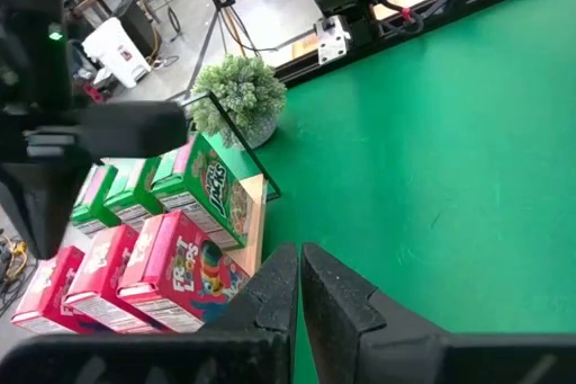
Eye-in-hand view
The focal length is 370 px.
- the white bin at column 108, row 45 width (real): 14 in
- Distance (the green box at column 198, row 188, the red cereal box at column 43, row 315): 7 in
